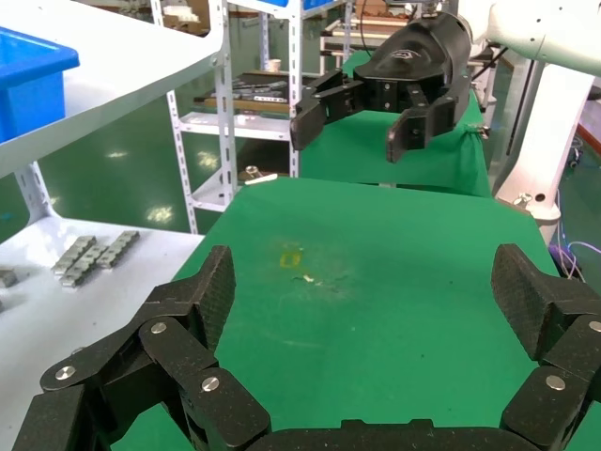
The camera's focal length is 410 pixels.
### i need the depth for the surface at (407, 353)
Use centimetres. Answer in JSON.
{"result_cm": 50}

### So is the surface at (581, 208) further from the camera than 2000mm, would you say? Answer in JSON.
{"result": true}

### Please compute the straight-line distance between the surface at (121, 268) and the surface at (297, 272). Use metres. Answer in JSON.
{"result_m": 0.37}

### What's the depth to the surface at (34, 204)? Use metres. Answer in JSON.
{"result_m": 0.93}

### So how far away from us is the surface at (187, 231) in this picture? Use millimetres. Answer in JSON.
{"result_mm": 2138}

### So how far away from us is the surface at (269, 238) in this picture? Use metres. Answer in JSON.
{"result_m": 0.70}

